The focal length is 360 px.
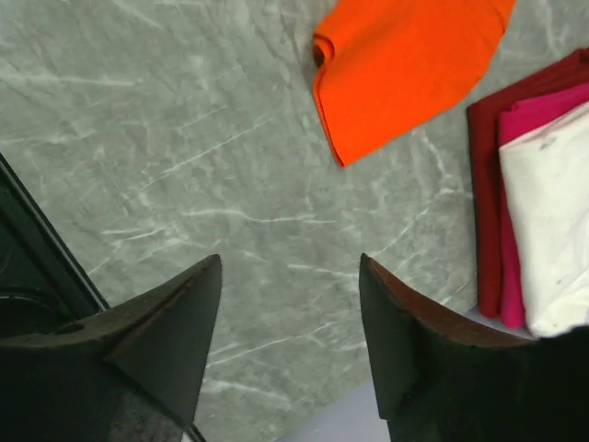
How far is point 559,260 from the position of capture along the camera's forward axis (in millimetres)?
362

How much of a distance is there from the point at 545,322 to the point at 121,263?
0.43 meters

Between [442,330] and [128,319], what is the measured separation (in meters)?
0.07

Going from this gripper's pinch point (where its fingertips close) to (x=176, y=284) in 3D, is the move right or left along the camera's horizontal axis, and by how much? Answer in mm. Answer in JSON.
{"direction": "left", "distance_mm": 32}

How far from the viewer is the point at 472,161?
1.212 feet

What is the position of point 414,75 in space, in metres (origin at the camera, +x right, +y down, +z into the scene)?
(0.097, -0.123, 0.310)

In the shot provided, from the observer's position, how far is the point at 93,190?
0.24 meters

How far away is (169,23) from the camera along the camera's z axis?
0.749 ft

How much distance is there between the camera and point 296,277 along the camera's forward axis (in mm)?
330

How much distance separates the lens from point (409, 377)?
0.08 meters

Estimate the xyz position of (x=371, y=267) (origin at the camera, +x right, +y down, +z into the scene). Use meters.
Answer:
(0.024, 0.017, 0.127)

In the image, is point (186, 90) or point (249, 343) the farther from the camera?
point (249, 343)

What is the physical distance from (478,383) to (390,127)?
290mm

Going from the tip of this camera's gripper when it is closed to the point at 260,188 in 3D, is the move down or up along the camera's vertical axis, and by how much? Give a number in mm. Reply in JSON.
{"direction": "up", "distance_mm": 43}

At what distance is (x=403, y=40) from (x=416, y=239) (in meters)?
0.19

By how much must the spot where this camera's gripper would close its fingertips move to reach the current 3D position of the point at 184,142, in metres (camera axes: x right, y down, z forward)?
(-0.077, -0.073, 0.105)

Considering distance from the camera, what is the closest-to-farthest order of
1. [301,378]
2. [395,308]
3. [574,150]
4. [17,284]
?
[395,308], [17,284], [574,150], [301,378]

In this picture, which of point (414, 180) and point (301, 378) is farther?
point (301, 378)

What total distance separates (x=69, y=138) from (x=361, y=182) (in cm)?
22.4

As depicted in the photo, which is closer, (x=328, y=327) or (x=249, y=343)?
(x=249, y=343)

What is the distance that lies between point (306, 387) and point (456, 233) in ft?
0.76

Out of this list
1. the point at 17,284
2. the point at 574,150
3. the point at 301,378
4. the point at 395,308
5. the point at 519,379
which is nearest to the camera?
the point at 519,379

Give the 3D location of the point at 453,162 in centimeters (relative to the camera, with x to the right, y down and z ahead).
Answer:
(15.2, -5.7, 36.1)

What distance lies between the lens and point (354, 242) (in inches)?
13.54

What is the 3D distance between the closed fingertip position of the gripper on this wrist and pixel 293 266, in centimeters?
17.7

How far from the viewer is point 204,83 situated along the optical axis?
247 millimetres

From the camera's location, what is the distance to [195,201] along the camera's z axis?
0.27m
